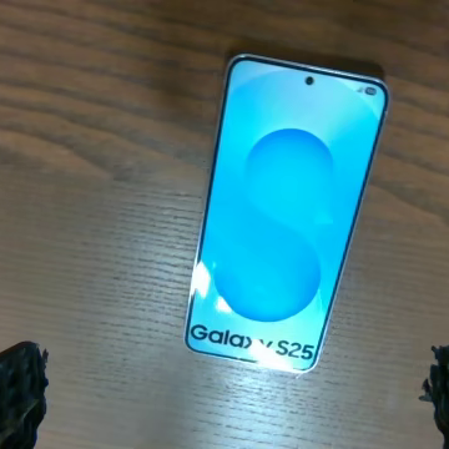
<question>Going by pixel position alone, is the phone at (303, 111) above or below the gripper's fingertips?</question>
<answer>above</answer>
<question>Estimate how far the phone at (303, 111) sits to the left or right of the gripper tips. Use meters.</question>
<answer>right 0.029</answer>
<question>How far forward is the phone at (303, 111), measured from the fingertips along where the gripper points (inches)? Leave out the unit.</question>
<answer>4.1</answer>
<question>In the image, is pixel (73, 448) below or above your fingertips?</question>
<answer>below</answer>
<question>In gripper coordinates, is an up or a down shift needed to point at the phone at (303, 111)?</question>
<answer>up</answer>
